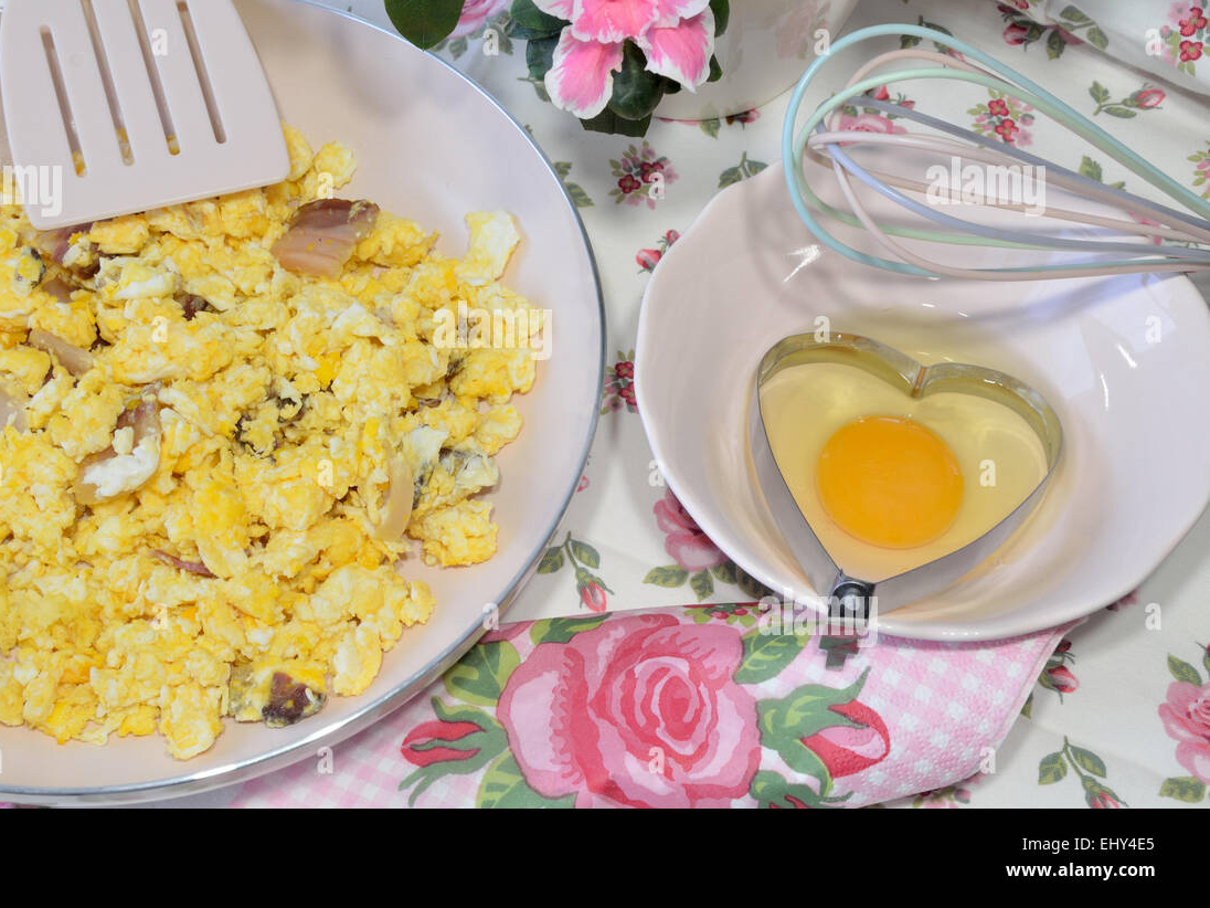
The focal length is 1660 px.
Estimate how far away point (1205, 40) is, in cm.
56.0
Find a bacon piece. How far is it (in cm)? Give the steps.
Pixel: (325, 235)
Opposite edges: (278, 263), (375, 203)
Apparent size = √((375 - 278)² + (263 - 203)²) = 114 px
Actual size ≈ 3.7 cm
Distance from the camera = focal length × actual size / apparent size = 1660 × 3.7 / 114 = 53.9 cm
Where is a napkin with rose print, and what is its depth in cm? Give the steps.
Pixel: (679, 717)
Opposite edges: (243, 787), (1029, 688)
Apparent size = √((1029 - 243)² + (787 - 688)²) = 792 px
Actual size ≈ 24.0 cm
Distance from the camera = focal length × actual size / apparent size = 1660 × 24.0 / 792 = 50.3 cm
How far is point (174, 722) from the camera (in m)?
0.482
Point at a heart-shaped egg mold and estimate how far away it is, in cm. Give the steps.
Pixel: (912, 390)
Opposite edges: (774, 516), (1038, 393)
Apparent size = √((1038 - 774)² + (516 - 393)²) = 291 px
Actual size ≈ 9.0 cm
Distance from the camera = focal length × actual size / apparent size = 1660 × 9.0 / 291 = 51.3 cm
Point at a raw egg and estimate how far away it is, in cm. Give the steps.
Pixel: (895, 465)
Opposite edges: (766, 433), (1025, 496)
Apparent size = √((1025 - 766)² + (496 - 433)²) = 267 px
Actual size ≈ 8.3 cm
Distance from the camera = focal length × actual size / apparent size = 1660 × 8.3 / 267 = 51.6 cm
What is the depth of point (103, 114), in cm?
54.0
